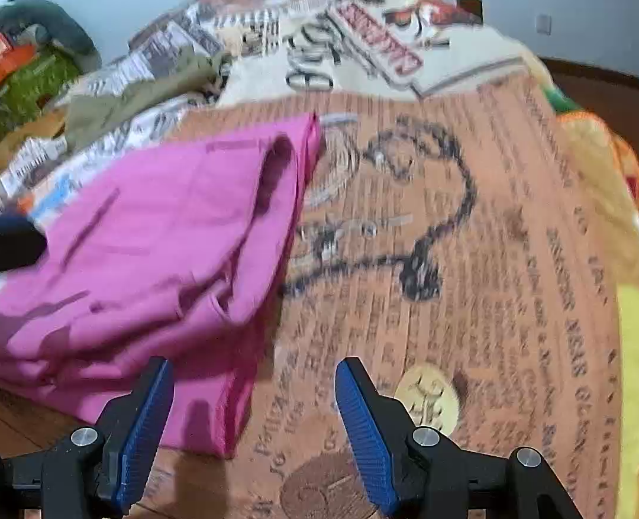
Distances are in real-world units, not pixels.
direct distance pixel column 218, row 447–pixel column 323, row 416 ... 4 centimeters
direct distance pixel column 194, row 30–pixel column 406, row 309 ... 70 centimeters
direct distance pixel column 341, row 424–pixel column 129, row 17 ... 183 centimeters
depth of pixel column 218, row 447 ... 12 centimeters
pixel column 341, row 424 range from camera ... 14 centimeters
